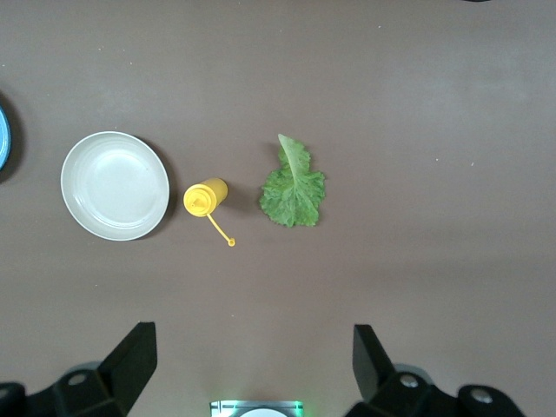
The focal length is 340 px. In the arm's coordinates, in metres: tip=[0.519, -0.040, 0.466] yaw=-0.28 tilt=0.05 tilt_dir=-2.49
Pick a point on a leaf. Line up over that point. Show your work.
Leaf: at (292, 197)
Spot straight below the gripper: (279, 202)
Error right in the image ≈ 0.022 m
Error up in the image ≈ 0.010 m
Image right, in the arm's axes = (cos(yaw), sin(yaw)) = (cos(-0.28), sin(-0.28)) = (0.961, -0.276)
Image up, in the arm's axes = (-sin(yaw), cos(yaw)) = (0.276, 0.961)
Move = error right × image right + error up × image up = 0.022 × (0.961, -0.276) + 0.010 × (0.276, 0.961) = (0.024, 0.004) m
New position = tip + move = (0.519, -0.040) + (0.024, 0.004) = (0.543, -0.036) m
Length of the move = √(0.024² + 0.004²) = 0.024 m
Lined up before the move (within 0.02 m)? 0.024 ≥ 0.02, so no
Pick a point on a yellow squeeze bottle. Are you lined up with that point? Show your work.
Yellow squeeze bottle: at (203, 197)
Spot straight below the gripper: (279, 202)
Error right in the image ≈ -0.105 m
Error up in the image ≈ 0.027 m
Image right, in the arm's axes = (cos(yaw), sin(yaw)) = (cos(-0.28), sin(-0.28)) = (0.961, -0.276)
Image up, in the arm's axes = (-sin(yaw), cos(yaw)) = (0.276, 0.961)
Move = error right × image right + error up × image up = -0.105 × (0.961, -0.276) + 0.027 × (0.276, 0.961) = (-0.093, 0.055) m
New position = tip + move = (0.519, -0.040) + (-0.093, 0.055) = (0.426, 0.015) m
Length of the move = √((-0.093)² + 0.055²) = 0.108 m
Lined up (within 0.02 m)? 0.108 ≥ 0.02, so no
